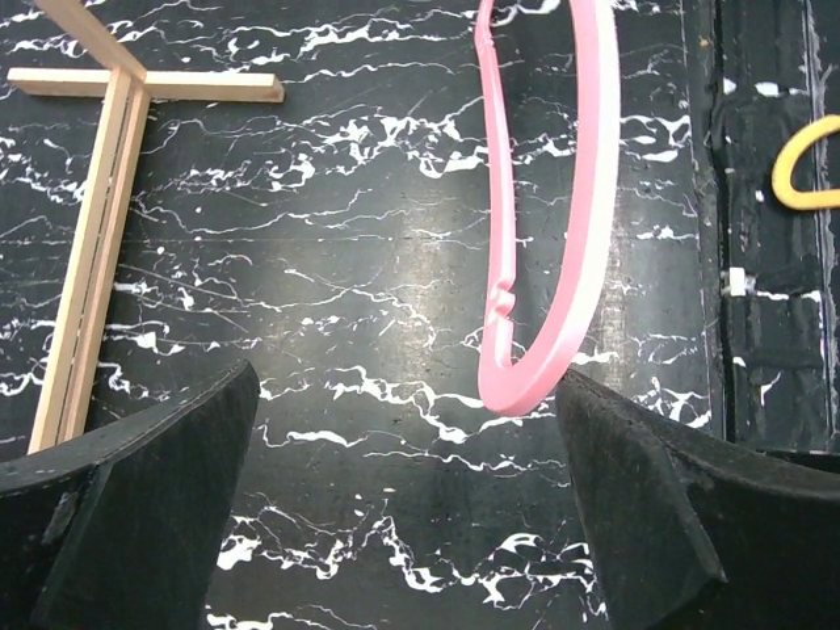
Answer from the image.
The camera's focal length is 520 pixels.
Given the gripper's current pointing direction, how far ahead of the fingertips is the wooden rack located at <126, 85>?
approx. 361 millimeters
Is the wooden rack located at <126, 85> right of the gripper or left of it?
left
